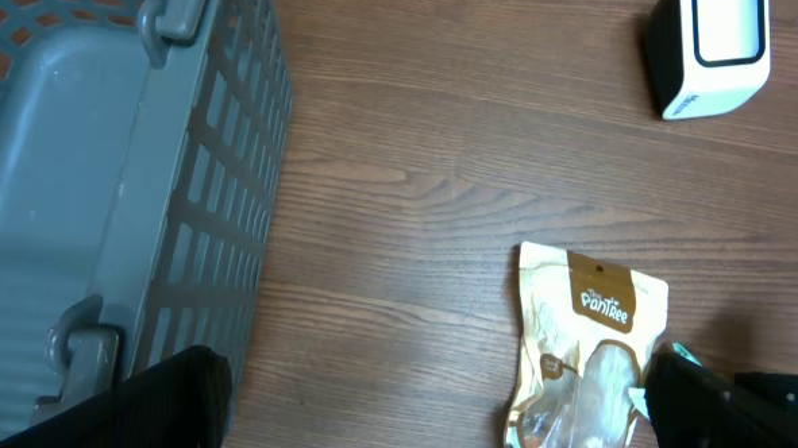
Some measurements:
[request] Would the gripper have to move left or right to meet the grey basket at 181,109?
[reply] Left.
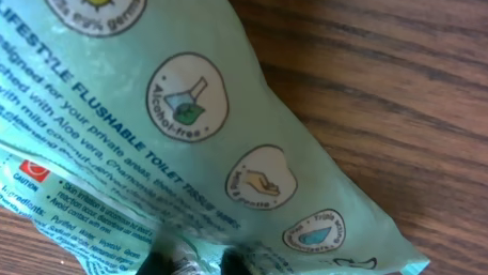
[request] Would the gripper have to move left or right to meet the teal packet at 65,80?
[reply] Left.
